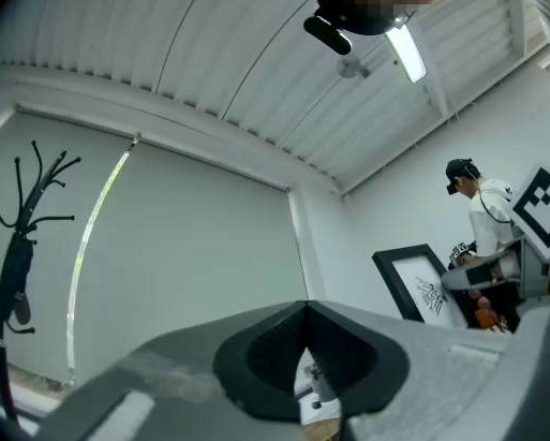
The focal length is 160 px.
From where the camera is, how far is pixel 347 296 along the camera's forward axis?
1398 millimetres

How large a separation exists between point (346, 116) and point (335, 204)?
3.835 ft

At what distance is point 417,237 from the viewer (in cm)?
143.5

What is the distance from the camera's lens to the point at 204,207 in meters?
1.27

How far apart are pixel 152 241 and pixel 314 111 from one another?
1746mm

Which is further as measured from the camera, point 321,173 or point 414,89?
point 321,173

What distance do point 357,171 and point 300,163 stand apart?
0.90m

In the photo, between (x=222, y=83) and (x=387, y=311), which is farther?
(x=387, y=311)

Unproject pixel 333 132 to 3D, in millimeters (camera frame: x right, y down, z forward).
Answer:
(642, -1000, 1599)

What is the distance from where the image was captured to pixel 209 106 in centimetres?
131.4

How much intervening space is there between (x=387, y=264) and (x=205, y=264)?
1.12 meters

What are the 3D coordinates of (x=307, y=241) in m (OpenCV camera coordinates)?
(0.314, 0.214, 1.561)

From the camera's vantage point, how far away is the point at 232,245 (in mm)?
1258

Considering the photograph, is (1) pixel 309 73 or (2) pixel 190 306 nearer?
(2) pixel 190 306

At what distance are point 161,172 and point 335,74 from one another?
5.531 feet

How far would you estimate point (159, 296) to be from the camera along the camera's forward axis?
2.674ft

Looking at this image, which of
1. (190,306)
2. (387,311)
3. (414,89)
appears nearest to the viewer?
(190,306)

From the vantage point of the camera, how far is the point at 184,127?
130.1 cm

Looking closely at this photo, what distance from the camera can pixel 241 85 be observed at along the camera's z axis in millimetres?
1161

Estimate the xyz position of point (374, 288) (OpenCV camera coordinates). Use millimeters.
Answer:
(1243, 880, 1731)

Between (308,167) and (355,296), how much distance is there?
162.1 centimetres

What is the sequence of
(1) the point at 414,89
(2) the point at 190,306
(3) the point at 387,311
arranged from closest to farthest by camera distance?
(2) the point at 190,306
(1) the point at 414,89
(3) the point at 387,311

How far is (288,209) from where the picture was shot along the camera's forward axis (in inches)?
73.18
